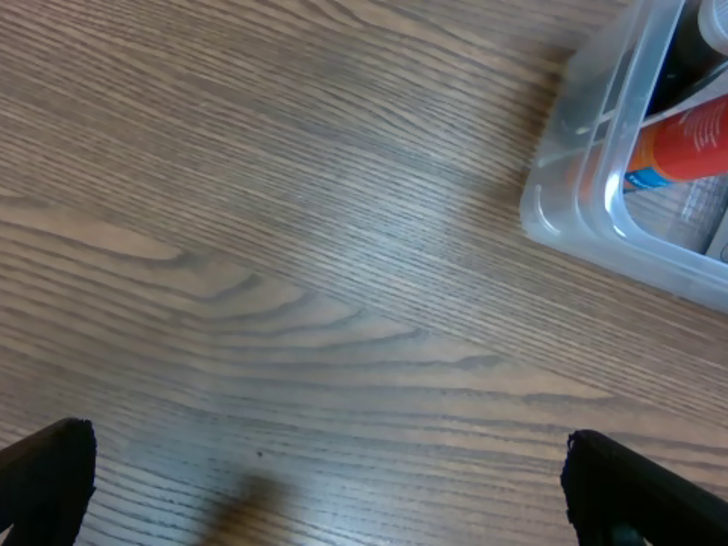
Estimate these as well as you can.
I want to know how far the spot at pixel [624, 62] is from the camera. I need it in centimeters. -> Its depth is about 19.7 centimeters.
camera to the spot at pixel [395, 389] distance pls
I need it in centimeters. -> It's 27.3 centimeters away.
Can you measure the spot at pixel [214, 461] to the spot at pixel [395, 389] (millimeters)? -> Around 106 millimeters.
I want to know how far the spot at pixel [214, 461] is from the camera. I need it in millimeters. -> Close to 262 millimeters.
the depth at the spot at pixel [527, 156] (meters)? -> 0.282 meters.
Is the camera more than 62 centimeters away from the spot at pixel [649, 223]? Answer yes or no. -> No.
